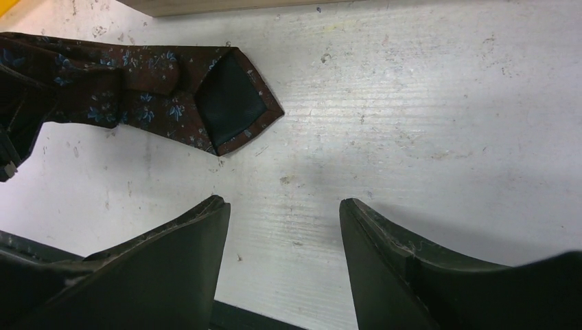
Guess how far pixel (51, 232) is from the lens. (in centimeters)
Roughly 33.3 cm
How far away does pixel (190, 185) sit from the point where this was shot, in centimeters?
Roughly 23.8 cm
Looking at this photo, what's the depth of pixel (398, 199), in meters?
Roughly 0.168 m
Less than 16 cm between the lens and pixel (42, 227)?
No
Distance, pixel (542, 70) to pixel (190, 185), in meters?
Roughly 0.230 m
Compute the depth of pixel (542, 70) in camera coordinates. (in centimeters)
Roughly 13.8 cm
